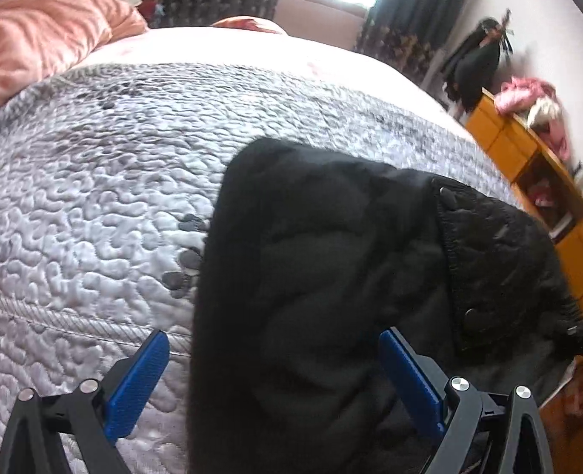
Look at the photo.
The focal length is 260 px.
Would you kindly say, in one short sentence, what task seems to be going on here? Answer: A black garment seems to be being handled on a bed, perhaps to fold it or lay it out.
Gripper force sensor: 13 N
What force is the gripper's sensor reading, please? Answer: 13 N
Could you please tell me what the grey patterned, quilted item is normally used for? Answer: Covering a bed
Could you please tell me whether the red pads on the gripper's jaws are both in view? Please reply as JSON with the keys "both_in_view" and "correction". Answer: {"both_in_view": true, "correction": "The pads are blue, not red."}
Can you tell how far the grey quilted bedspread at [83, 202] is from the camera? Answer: 19.8 centimeters or so.
